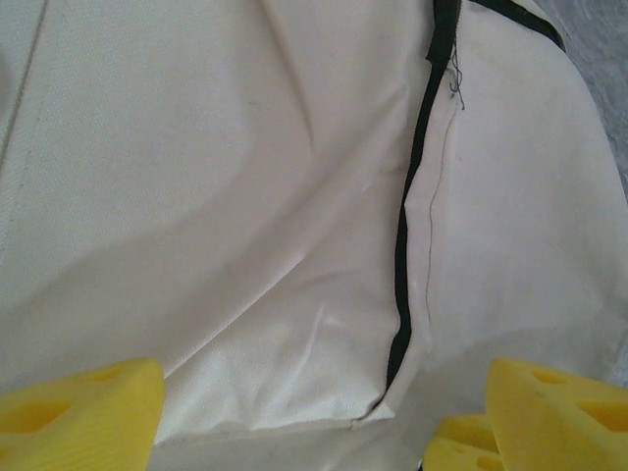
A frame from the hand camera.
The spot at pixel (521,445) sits 3 inches from the camera.
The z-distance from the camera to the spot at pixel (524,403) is 3 inches.
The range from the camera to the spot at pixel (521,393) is 3 inches.
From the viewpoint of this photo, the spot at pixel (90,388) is 3 inches away.
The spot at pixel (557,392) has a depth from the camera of 3 inches.
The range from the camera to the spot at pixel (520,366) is 3 inches.
